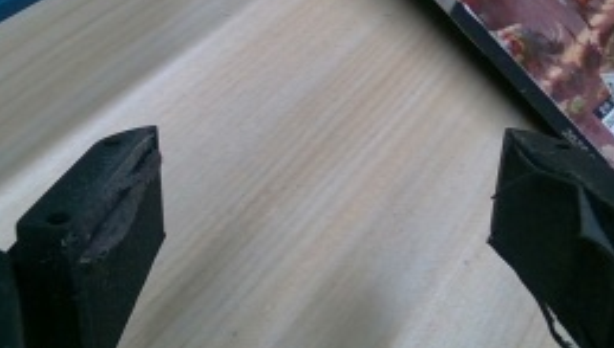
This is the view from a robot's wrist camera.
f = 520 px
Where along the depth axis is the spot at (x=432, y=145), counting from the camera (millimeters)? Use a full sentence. From the viewpoint of this photo, the spot at (x=432, y=145) is 151 mm away.
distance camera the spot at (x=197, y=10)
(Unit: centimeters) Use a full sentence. From where the picture was taken, the spot at (x=197, y=10) is about 15.4 cm away.
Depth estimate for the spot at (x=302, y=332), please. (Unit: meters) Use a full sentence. In this image, the depth of the spot at (x=302, y=332) is roughly 0.118 m.
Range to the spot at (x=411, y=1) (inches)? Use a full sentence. In camera coordinates, the spot at (x=411, y=1) has a depth of 7.0 in.
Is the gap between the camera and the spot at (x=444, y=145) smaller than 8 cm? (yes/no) No
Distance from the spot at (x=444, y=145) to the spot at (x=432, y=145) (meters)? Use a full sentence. The distance separating the spot at (x=432, y=145) and the spot at (x=444, y=145) is roughly 0.004 m.
